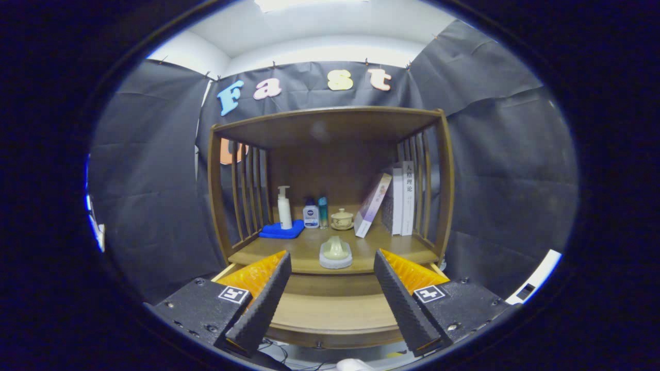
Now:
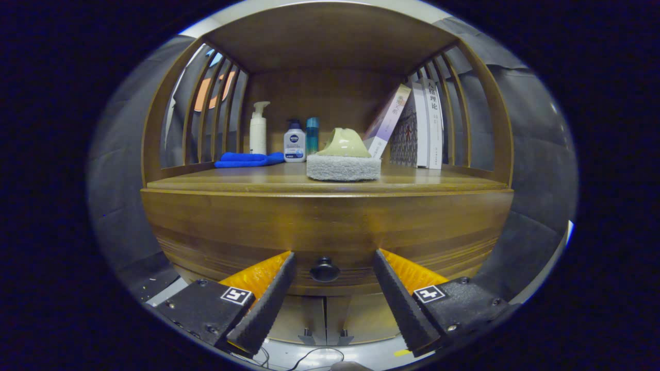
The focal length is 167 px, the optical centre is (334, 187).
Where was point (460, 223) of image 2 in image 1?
hidden
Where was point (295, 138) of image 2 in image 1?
[311, 212]
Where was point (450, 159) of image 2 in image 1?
[418, 229]
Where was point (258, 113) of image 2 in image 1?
[282, 195]
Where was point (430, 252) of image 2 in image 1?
[378, 293]
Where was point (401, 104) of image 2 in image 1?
[383, 192]
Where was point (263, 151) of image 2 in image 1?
[290, 224]
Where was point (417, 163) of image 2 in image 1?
[393, 233]
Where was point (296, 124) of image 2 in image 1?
[311, 202]
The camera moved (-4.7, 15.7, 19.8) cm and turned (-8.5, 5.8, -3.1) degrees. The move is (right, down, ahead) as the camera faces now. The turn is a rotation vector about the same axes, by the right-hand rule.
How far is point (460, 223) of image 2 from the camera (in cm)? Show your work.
Match in image 1: hidden, so can't triangulate
Depth by eye: about 13.4 cm
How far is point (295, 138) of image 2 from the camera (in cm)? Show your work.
Match in image 1: (311, 212)
Lens distortion: too large to triangulate
Depth by eye: about 42.2 cm
